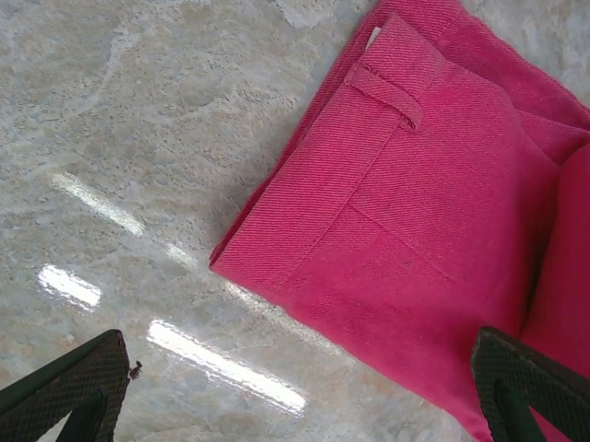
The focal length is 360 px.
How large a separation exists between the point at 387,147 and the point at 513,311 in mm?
150

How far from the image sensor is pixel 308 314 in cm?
21.1

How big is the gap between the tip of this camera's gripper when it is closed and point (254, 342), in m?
0.153

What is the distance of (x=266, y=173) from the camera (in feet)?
0.686

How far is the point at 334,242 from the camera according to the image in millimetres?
199

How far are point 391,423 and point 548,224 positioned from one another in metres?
0.195

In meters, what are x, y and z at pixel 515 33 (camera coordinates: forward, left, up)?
(0.224, -0.139, 0.120)

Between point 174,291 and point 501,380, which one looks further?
point 174,291

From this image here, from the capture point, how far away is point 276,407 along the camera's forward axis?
0.849 feet

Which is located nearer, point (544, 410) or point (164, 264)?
point (544, 410)

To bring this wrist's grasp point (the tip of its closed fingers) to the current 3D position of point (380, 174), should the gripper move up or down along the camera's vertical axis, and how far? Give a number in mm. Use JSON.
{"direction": "up", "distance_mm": 60}

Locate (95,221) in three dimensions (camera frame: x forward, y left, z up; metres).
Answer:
(0.192, 0.106, 0.002)

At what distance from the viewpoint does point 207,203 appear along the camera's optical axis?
0.205 metres

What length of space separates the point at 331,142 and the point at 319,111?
0.82 inches

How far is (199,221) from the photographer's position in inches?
8.15

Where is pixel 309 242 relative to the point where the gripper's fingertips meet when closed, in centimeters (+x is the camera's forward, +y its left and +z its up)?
(9.9, -0.7, 2.3)

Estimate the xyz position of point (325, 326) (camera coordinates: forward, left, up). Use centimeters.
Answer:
(21.6, -1.9, -6.1)

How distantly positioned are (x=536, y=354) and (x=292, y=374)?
0.202 metres

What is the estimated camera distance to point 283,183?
189 millimetres

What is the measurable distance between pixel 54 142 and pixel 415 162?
0.188 m

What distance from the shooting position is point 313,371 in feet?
0.847

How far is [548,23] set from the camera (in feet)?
0.746

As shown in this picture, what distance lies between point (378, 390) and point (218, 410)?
12.2cm

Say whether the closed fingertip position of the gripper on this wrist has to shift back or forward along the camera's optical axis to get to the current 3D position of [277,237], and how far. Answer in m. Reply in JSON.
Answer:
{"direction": "forward", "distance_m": 0.096}

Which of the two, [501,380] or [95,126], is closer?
[501,380]
